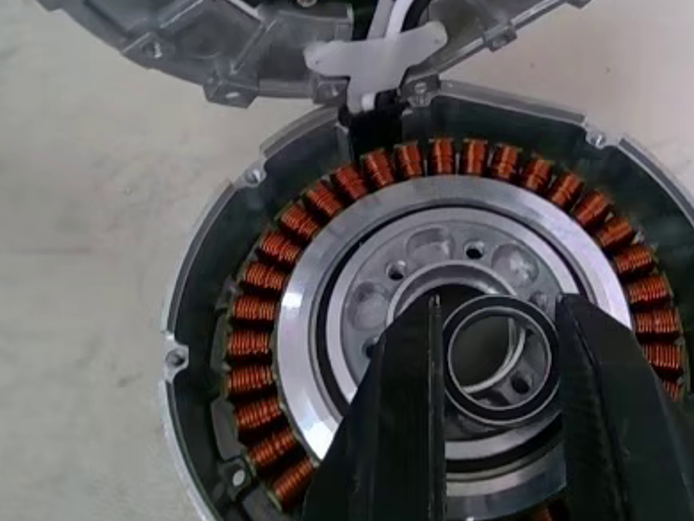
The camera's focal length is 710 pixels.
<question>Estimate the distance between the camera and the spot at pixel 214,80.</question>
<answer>111mm</answer>
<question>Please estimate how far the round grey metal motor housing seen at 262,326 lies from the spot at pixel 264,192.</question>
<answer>24mm</answer>
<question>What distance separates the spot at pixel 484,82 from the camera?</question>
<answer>161mm</answer>
